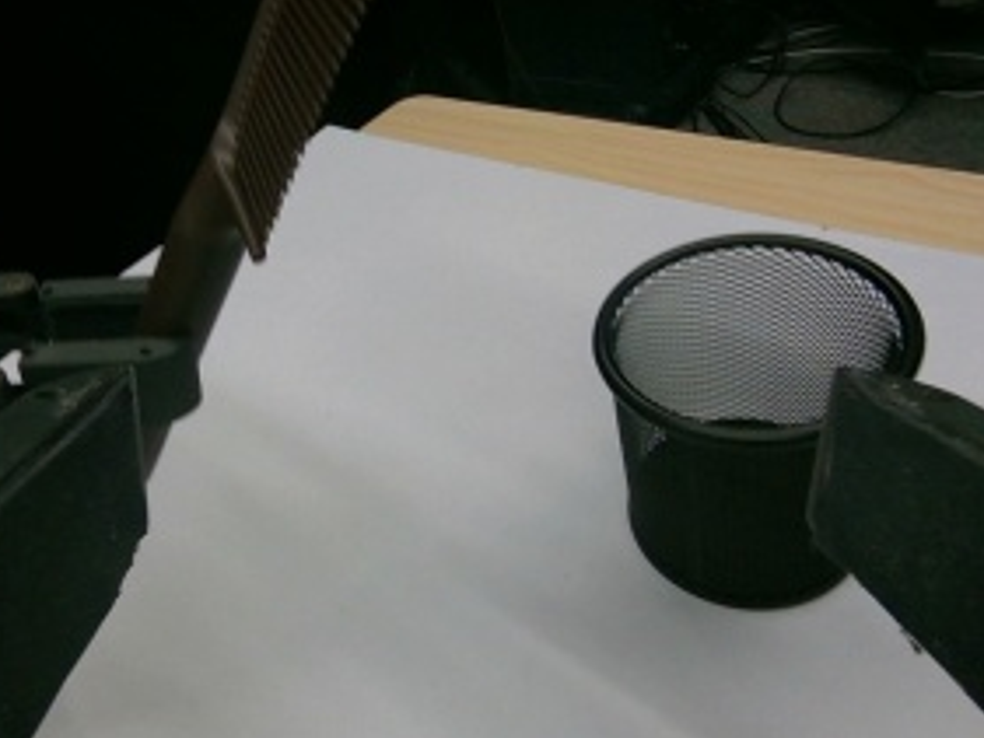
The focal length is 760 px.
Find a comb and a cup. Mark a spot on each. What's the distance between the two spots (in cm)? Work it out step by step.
Comb: pixel (183, 288), depth ≈ 18.1 cm
Cup: pixel (747, 313), depth ≈ 26.9 cm
Difference in the image plane ≈ 17.3 cm
Depth difference = 26.9 − 18.1 = 8.8 cm
Distance = √(difference in the image plane² + depth difference²) = √(17.3² + 8.8²) = 19.4 cm
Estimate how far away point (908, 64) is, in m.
1.503
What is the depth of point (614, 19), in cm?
156.3
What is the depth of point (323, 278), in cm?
48.0
